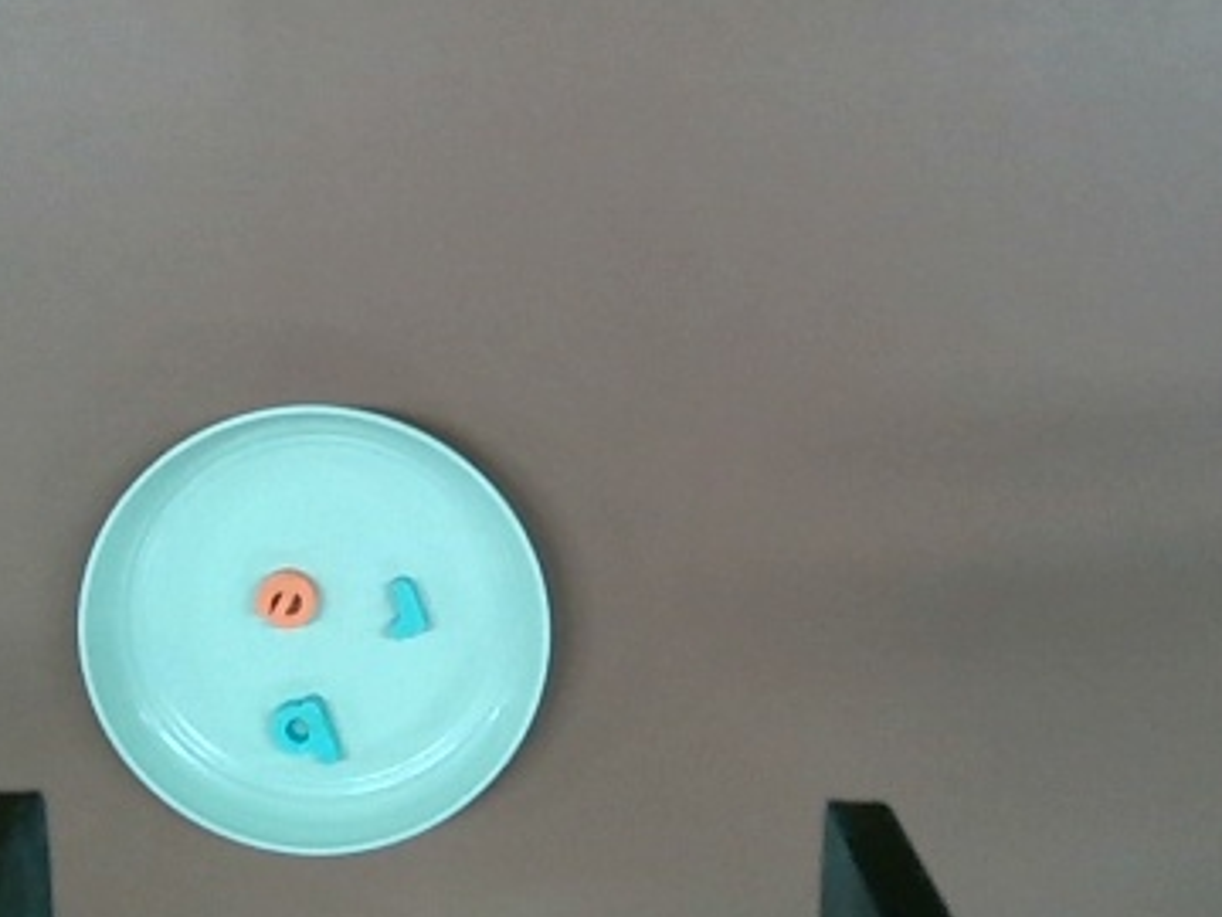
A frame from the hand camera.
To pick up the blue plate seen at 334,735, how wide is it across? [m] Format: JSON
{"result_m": 0.20}

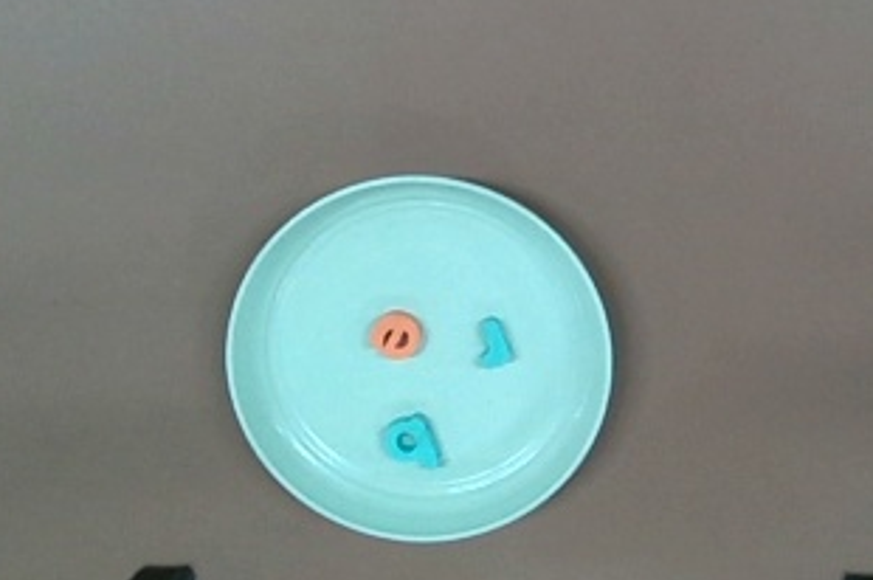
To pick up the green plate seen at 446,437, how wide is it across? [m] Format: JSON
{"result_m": 0.20}

